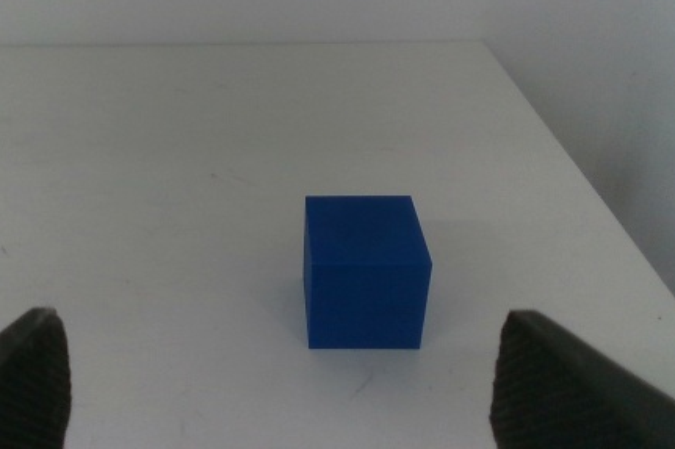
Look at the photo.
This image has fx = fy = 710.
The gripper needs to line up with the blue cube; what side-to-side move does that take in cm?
Right 4.5 centimeters
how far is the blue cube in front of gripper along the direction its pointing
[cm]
Approx. 16.3 centimeters
